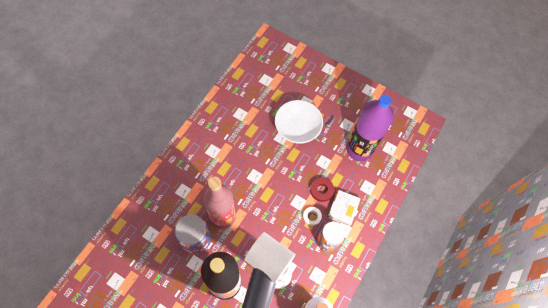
In terms of distance to the camera, between the bottle at <221, 275> and the jar at <192, 234> the larger belongs to the jar.
In this image, the depth of the box at <344, 208> is roughly 1.34 m.
Of the spot at <5, 35> and the spot at <351, 156>, the one in front from the camera's view is the spot at <351, 156>.
